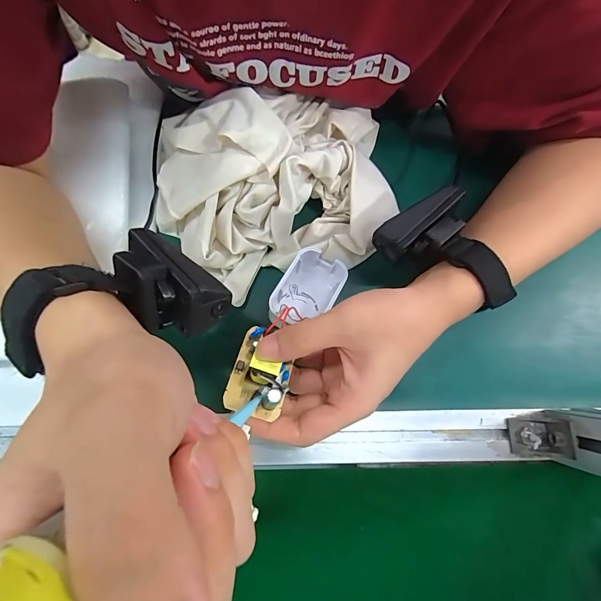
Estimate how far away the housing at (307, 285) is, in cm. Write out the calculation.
Edge pixels: (318, 248), (272, 321)
Real size ~ 7.2 cm
Size in pixels = sqrt((318 - 272)**2 + (321 - 248)**2) = 86 px
Focal length ~ 350 px
Depth = focal length * real size / size in pixels = 350 * 7.2 / 86 = 29.3 cm
